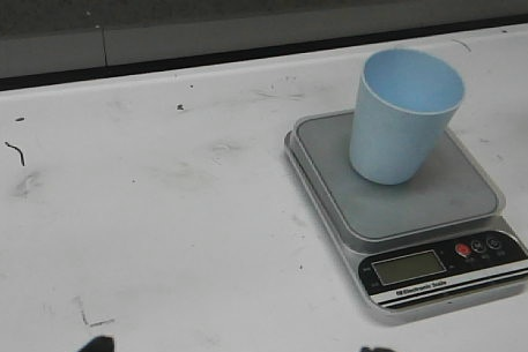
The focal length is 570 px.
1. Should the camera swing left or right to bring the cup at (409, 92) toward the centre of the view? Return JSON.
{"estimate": "right"}
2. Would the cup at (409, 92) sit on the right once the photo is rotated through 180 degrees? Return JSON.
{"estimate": "no"}
